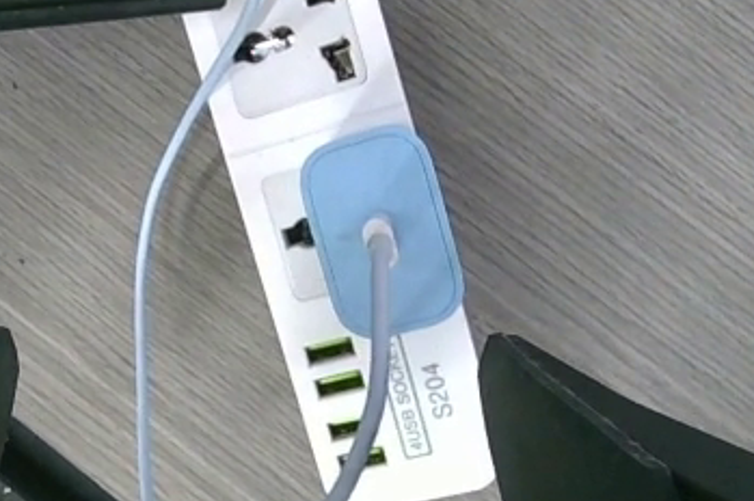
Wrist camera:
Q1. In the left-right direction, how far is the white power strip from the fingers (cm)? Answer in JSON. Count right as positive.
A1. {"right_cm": 1.9}

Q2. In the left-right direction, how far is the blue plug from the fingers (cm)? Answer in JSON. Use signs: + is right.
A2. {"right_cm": 2.6}

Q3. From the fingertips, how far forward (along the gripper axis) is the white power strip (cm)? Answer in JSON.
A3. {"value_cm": 8.6}

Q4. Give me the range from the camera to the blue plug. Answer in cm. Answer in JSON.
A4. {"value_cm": 17.2}

